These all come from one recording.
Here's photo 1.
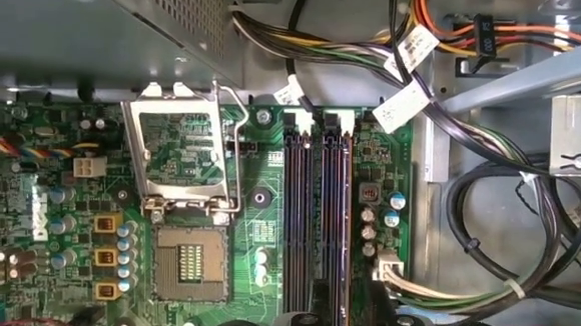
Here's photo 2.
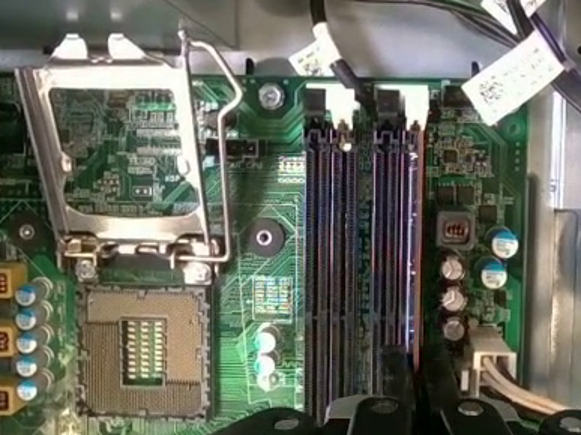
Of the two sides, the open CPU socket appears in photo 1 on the left.
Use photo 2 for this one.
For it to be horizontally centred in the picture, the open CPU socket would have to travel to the right.
